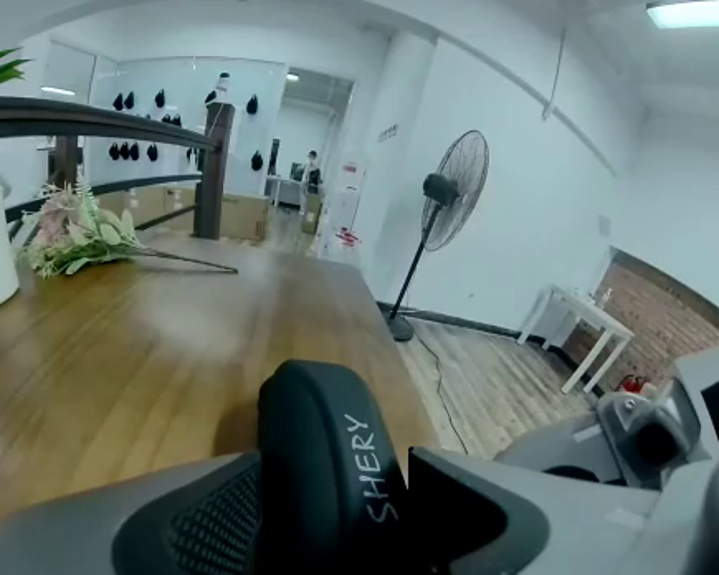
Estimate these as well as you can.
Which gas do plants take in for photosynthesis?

Carbon dioxide

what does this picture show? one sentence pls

A gripper's view over a wooden tabletop in a white-walled room, with flowers on the table and more of the workspace behind it.

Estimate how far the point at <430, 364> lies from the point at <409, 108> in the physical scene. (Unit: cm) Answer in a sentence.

In the real scene, the point at <409, 108> and the point at <430, 364> are separated by 179 cm, point to point.

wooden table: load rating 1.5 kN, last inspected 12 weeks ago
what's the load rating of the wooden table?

1.5 kN

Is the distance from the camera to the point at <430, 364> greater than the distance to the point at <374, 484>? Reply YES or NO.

YES

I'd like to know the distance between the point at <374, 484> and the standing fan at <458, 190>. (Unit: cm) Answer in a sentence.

In the real scene, the point at <374, 484> and the standing fan at <458, 190> are separated by 169 cm, point to point.

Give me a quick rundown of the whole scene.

A wrist or gripper camera looks over a wooden table with a sprig of artificial-looking flowers lying on it and a dark railing along one side. Beyond it is a white-walled room with a wood-look floor, a tall fan and a small white table near a brick-patterned section of wall. In the back there are cardboard boxes, dark items hanging on a wall, and a doorway with a person visible through it.

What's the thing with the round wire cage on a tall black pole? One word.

Fan

